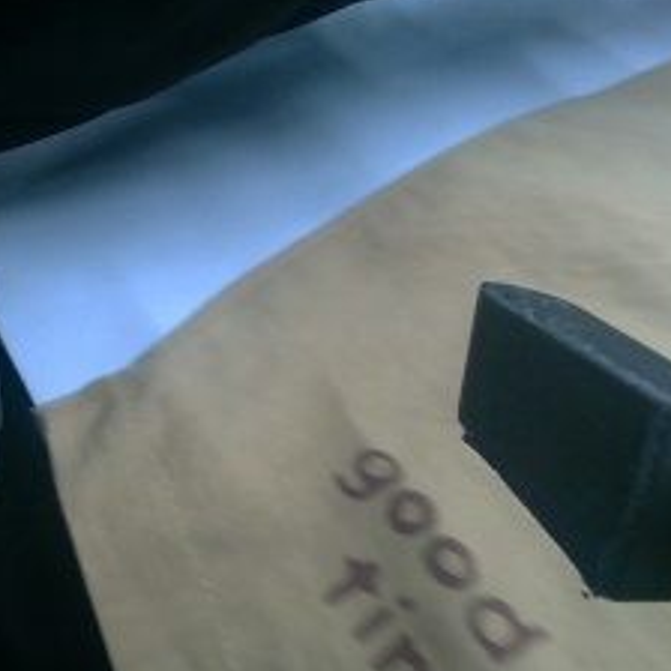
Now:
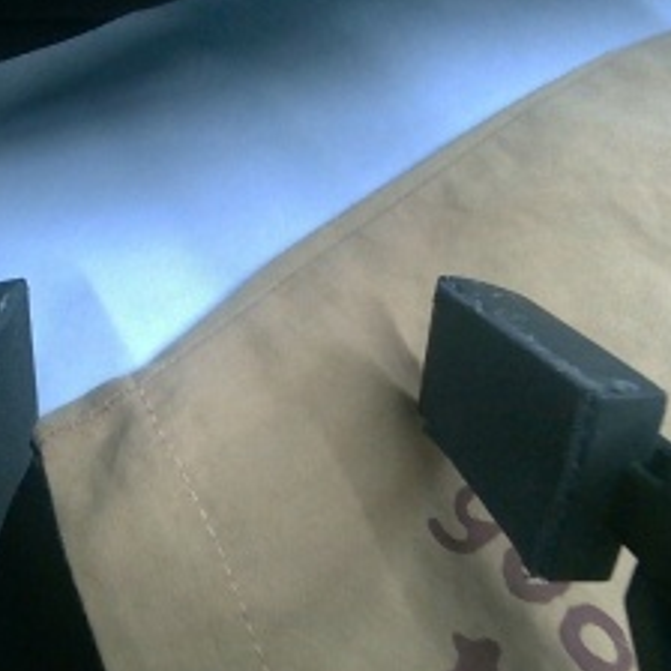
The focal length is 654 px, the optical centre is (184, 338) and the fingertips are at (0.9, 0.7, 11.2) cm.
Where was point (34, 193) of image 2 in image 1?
[53, 240]
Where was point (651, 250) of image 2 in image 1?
[526, 275]
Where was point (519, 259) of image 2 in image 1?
[423, 284]
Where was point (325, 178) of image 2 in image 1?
[266, 227]
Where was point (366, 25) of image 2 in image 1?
[317, 100]
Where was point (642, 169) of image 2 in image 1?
[521, 212]
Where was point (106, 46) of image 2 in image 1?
[110, 127]
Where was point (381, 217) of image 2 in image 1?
[315, 252]
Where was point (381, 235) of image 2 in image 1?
[314, 266]
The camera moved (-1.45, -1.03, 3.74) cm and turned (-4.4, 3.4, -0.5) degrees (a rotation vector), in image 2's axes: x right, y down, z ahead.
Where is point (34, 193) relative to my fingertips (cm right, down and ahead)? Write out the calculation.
Match in image 1: (53, 240)
Lens distortion: small
Without the rotation = (53, 240) rotated by (4.4, -3.4, 0.5) degrees = (11, 185)
Shift in x = 11 - 34 = -23 px
Pixels from centre = 11 - 184 = -173 px
Depth = (focal length * move right - pixels from centre * move ahead) / shift = (654 * (-1.45) - (-173) * 3.74) / (-23) = (-948.3 - (-647.02)) / (-23) = -301.28 / (-23) = 13.1 cm
Right of the camera = (x - centre x) * depth / focal length = (34 - 184) * 13.1 / 654 = -3.0 cm
Down from the camera = (y - centre y) * depth / focal length = (193 - 338) * 13.1 / 654 = -2.9 cm
Offset = (right, down, depth) - fingertips = (-3.0, -2.9, 13.1) - (0.9, 0.7, 11.2) = (-3.9, -3.6, 1.9) cm
Would closing now pinch that exact spot? no
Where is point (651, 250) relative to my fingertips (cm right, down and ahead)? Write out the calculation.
Match in image 1: (526, 275)
Lens distortion: small
Without the rotation = (526, 275) rotated by (4.4, -3.4, 0.5) degrees = (482, 229)
Shift in x = 482 - 651 = -169 px
Pixels from centre = 482 - 184 = 298 px
Depth = (focal length * move right - pixels from centre * move ahead) / shift = (654 * (-1.45) - 298 * 3.74) / (-169) = (-948.3 - 1114.52) / (-169) = -2062.82 / (-169) = 12.2 cm
Right of the camera = (x - centre x) * depth / focal length = (651 - 184) * 12.2 / 654 = 8.7 cm
Down from the camera = (y - centre y) * depth / focal length = (250 - 338) * 12.2 / 654 = -1.6 cm
Offset = (right, down, depth) - fingertips = (8.7, -1.6, 12.2) - (0.9, 0.7, 11.2) = (7.8, -2.3, 1.0) cm
Would closing now pinch that exact spot? no
